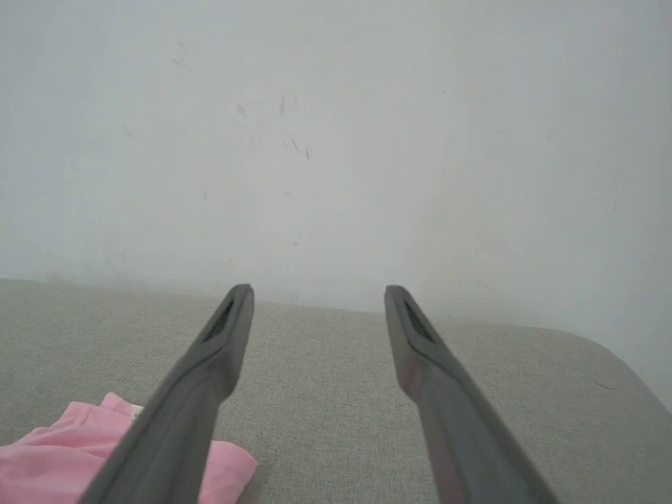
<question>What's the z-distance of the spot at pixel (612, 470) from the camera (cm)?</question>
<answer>28.1 centimetres</answer>
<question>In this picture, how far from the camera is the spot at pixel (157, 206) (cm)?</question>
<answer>59.6 centimetres</answer>
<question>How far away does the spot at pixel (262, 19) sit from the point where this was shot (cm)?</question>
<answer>44.6 centimetres</answer>
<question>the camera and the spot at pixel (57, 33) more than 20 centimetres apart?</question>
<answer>Yes</answer>
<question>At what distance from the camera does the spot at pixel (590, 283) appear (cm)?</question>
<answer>54.8 centimetres</answer>
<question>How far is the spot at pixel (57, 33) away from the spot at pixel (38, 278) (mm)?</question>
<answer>516 millimetres</answer>
